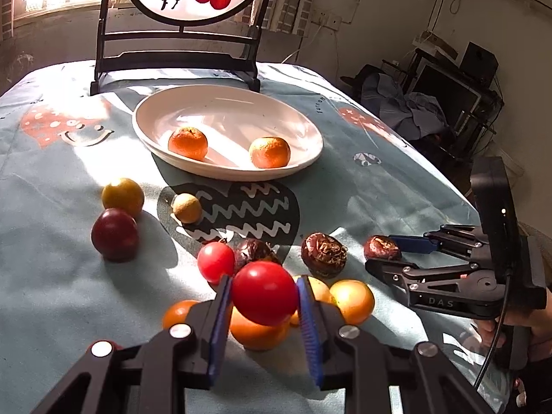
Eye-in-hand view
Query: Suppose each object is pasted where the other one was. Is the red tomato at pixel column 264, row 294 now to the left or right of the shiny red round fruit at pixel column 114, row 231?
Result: left
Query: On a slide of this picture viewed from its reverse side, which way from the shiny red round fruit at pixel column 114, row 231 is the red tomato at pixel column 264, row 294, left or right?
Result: left
